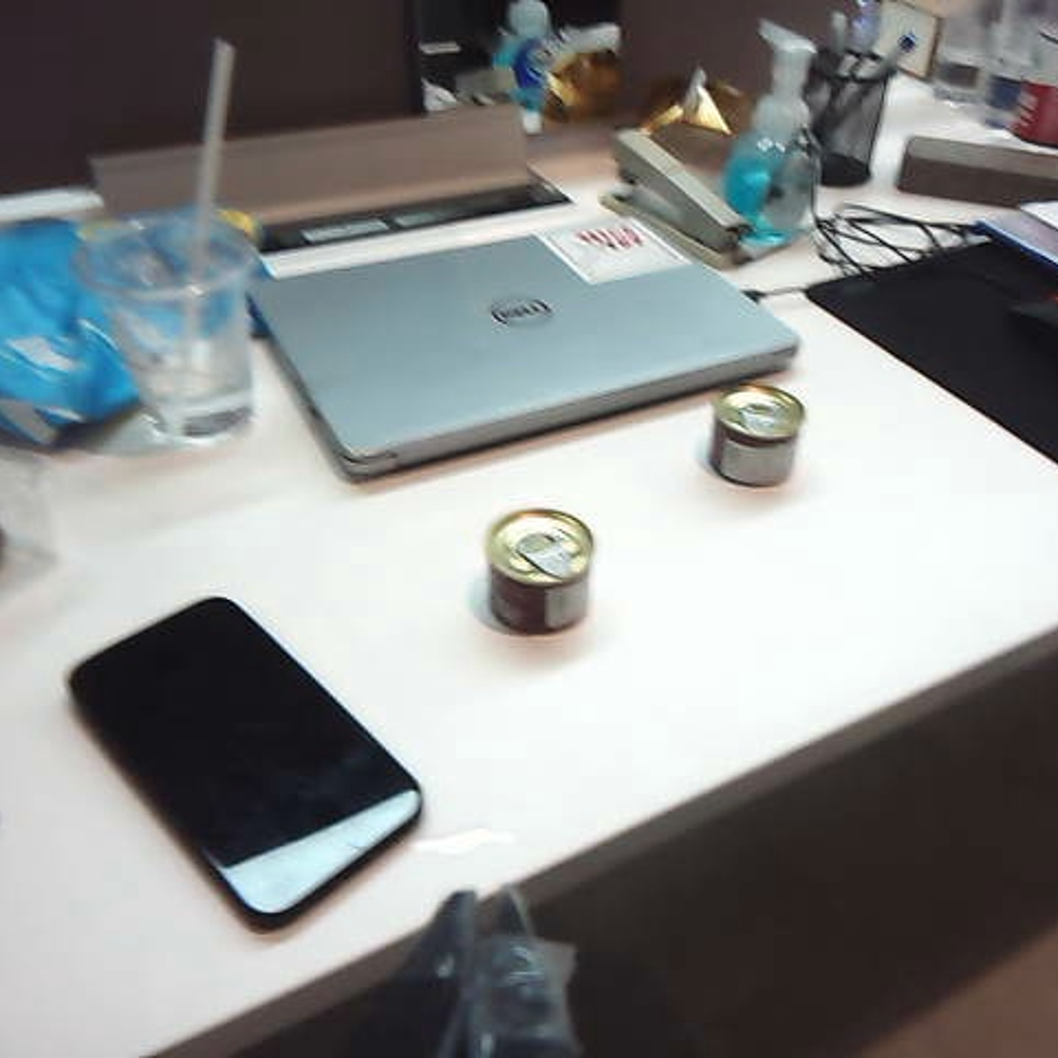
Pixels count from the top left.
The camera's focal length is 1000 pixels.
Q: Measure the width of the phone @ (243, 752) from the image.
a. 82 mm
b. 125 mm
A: a
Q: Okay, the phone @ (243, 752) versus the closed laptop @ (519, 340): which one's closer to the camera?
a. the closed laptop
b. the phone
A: b
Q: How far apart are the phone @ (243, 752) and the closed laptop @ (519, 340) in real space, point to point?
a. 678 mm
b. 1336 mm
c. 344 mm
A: c
